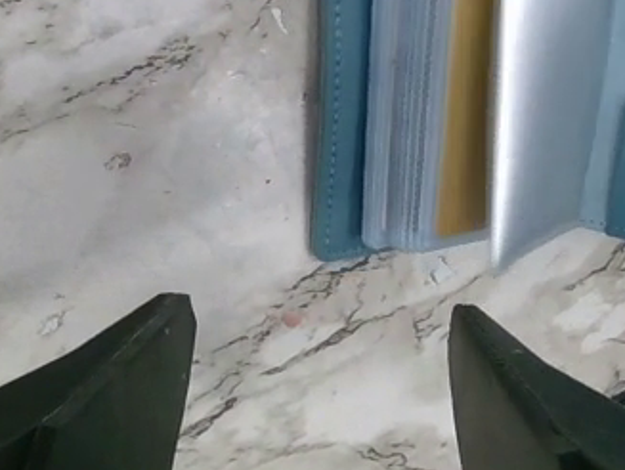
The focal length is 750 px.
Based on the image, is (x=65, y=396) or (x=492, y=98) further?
(x=492, y=98)

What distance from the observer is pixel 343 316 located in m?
0.222

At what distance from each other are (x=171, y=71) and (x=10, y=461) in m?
0.118

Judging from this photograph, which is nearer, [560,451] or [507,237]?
[560,451]

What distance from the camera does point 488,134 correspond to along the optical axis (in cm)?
18.9

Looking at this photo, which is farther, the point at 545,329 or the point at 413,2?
the point at 545,329

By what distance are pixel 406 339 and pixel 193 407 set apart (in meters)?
0.069

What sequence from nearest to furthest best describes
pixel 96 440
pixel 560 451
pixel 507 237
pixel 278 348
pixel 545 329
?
pixel 560 451
pixel 96 440
pixel 507 237
pixel 278 348
pixel 545 329

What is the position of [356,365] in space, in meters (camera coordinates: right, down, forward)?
(0.014, 0.040, 0.232)

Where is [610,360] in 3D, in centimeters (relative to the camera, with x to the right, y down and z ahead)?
(11.6, 4.8, 28.5)

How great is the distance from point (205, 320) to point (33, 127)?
0.068m

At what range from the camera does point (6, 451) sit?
0.075 metres

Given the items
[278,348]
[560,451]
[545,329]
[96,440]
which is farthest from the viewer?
[545,329]

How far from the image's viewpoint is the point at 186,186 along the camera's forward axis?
0.187m

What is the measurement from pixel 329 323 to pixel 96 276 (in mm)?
70

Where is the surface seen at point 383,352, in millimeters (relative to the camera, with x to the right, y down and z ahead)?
(22, 37, 234)

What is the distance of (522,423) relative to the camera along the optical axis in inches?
3.38

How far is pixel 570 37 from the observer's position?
0.629ft

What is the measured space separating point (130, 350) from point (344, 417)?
13.6 centimetres

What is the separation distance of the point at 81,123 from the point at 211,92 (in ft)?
0.101

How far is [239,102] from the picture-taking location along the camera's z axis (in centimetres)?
18.4

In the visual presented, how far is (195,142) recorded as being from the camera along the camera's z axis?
18.4 centimetres

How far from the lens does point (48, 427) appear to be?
0.275ft
